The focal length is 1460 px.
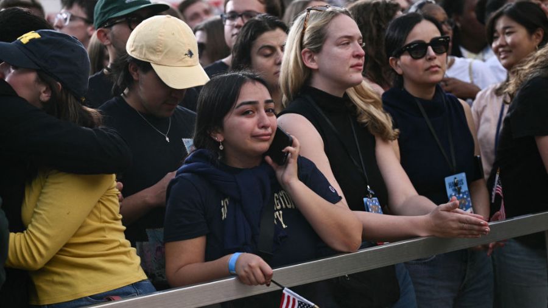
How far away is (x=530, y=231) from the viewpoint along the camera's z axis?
6687 mm

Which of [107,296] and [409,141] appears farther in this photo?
[409,141]

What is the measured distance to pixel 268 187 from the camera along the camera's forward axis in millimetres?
5633

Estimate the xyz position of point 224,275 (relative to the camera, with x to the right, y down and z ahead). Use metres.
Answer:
(-0.17, 0.42, 5.03)

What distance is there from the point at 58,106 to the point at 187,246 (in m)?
0.68

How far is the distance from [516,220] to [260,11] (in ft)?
13.1

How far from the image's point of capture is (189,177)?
544 centimetres

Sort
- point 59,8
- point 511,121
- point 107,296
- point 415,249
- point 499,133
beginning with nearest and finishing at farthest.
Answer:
point 107,296 → point 415,249 → point 511,121 → point 499,133 → point 59,8

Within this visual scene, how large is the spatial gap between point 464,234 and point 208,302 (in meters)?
1.81

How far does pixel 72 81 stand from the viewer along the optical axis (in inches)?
205

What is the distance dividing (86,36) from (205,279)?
223 inches

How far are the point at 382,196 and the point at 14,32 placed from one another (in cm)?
187

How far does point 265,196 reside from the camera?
220 inches

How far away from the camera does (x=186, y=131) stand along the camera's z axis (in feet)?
23.0

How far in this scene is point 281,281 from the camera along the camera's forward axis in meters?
4.95

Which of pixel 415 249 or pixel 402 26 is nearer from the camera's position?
pixel 415 249

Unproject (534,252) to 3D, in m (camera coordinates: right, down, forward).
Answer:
(1.22, 0.46, 6.87)

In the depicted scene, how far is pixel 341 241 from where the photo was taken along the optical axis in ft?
18.5

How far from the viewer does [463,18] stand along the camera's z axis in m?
13.8

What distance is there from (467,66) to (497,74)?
295 mm

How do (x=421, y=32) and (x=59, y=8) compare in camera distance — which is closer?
(x=421, y=32)

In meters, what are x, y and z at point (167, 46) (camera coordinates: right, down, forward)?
(-0.49, -0.50, 6.76)

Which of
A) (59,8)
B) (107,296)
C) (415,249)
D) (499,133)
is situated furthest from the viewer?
(59,8)
